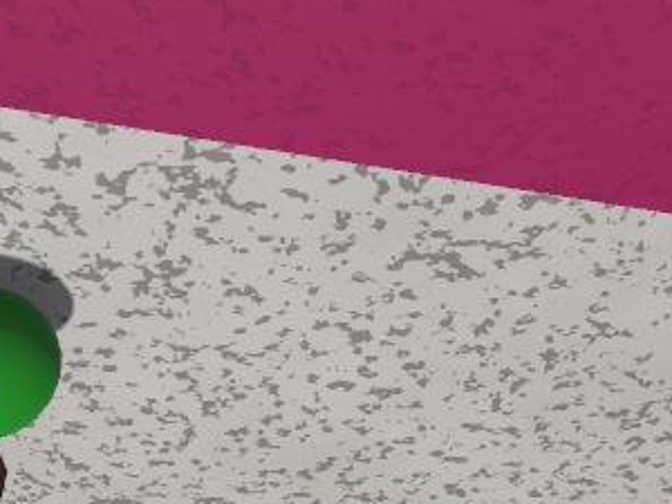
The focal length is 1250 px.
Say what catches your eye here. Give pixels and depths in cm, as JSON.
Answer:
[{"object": "ball", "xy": [1, 352], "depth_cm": 30.6}]

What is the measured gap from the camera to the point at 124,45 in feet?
0.875

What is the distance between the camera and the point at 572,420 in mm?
393

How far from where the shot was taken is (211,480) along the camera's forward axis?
0.417 meters

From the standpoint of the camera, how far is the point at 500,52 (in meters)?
0.271

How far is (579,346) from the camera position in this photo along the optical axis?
360 millimetres

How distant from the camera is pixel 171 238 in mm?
318

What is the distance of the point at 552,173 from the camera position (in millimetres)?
302

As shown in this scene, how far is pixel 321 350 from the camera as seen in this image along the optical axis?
359 mm
